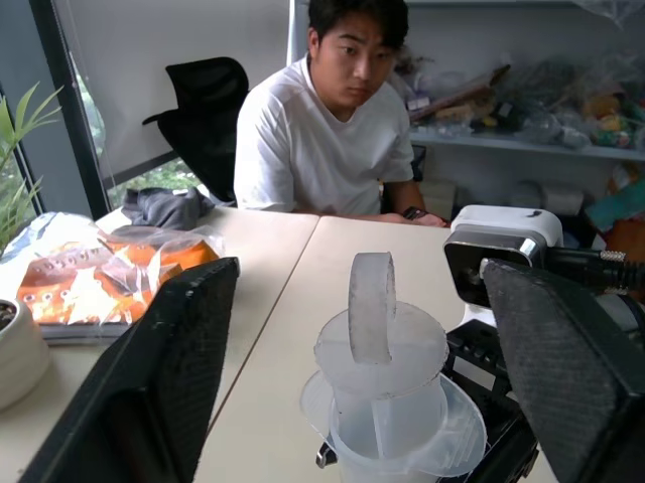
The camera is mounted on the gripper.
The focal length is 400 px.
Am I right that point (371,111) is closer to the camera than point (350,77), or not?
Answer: no
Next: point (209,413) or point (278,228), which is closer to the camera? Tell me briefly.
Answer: The closer one is point (209,413).
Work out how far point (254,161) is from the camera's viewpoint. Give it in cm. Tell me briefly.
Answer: Depth: 91.4 cm.
